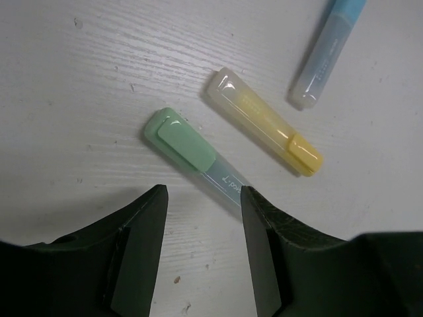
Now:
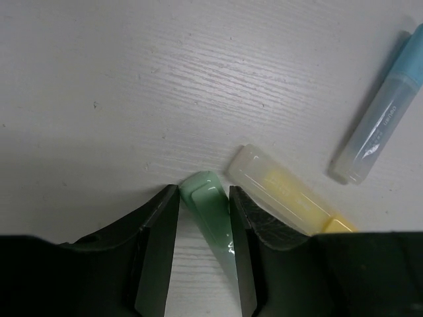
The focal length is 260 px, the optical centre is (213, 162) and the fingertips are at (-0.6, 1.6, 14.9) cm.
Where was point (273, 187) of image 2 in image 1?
[246, 106]
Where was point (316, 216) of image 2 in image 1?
[282, 134]
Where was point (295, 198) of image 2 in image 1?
[265, 116]
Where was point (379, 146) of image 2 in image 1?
[326, 74]
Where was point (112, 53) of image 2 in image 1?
out of view
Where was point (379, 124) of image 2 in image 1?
[325, 55]
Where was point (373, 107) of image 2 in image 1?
[320, 41]
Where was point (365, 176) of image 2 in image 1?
[316, 100]
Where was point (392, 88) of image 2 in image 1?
[334, 23]
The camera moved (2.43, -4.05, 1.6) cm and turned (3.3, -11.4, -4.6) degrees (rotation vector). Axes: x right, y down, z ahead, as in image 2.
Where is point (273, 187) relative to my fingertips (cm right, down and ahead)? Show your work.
In image 1: (246, 106)
Lens distortion: small
With the camera's turn undone = (246, 106) rotated by (-3.3, 11.4, 4.6) degrees = (304, 124)
Parallax in y = 124 - 187 = -63 px
Pixels from centre = 124 - 162 = -38 px
Depth = (focal length * move down - pixels from centre * move ahead) / parallax = (260 * (-4.05) - (-38) * 1.6) / (-63) = (-1053 - (-60.8)) / (-63) = -992.2 / (-63) = 15.7 cm
Right of the camera = (x - centre x) * depth / focal length = (273 - 213) * 15.7 / 260 = 3.6 cm
Down from the camera = (y - centre y) * depth / focal length = (187 - 162) * 15.7 / 260 = 1.5 cm
Offset = (right, down, depth) - fingertips = (3.6, 1.5, 15.7) - (-0.6, 1.6, 14.9) = (4.2, -0.1, 0.8) cm
Between the fingers? maybe
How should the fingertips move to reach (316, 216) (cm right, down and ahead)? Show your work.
In image 1: (282, 134)
Lens distortion: small
With the camera's turn undone = (282, 134) rotated by (-3.3, 11.4, 4.6) degrees = (342, 156)
Parallax in y = 156 - 216 = -60 px
Pixels from centre = 156 - 162 = -6 px
Depth = (focal length * move down - pixels from centre * move ahead) / parallax = (260 * (-4.05) - (-6) * 1.6) / (-60) = (-1053 - (-9.6)) / (-60) = -1043.4 / (-60) = 17.4 cm
Right of the camera ≈ 7.0 cm
Down from the camera ≈ 3.7 cm
Offset = (right, down, depth) - fingertips = (7.0, 3.7, 17.4) - (-0.6, 1.6, 14.9) = (7.6, 2.1, 2.5) cm
Between the fingers? no
